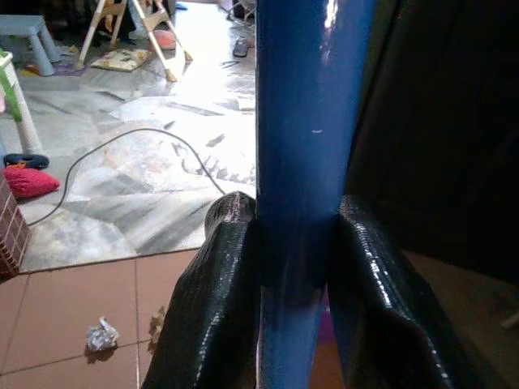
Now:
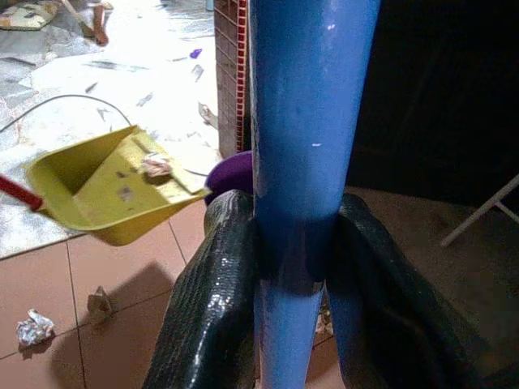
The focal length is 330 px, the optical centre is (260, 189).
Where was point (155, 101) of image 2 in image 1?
[225, 143]
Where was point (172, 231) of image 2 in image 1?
hidden
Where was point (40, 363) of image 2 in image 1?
[100, 371]
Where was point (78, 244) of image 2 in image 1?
[145, 263]
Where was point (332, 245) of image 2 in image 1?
on the gripper
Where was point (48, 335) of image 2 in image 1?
[113, 344]
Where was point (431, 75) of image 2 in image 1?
[503, 156]
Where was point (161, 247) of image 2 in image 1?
hidden
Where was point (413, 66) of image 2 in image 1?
[486, 146]
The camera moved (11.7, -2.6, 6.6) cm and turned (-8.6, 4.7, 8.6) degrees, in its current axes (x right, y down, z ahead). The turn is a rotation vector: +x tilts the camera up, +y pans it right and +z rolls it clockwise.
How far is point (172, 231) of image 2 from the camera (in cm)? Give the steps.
In image 1: hidden, so can't triangulate
Depth ≈ 101.1 cm
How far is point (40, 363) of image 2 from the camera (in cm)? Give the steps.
In image 1: (100, 371)
Lens distortion: small
With the camera's turn undone = (100, 371) rotated by (8.6, -4.7, -8.6) degrees = (104, 339)
Parallax in x = 104 - 40 = 64 px
Pixels from centre = 104 - 260 = -156 px
Depth = (focal length · move right - pixels from centre · move ahead) / parallax = (330 · 11.7 - (-156) · 6.6) / 64 = (3861 - (-1029.6)) / 64 = 4890.6 / 64 = 76.4 cm
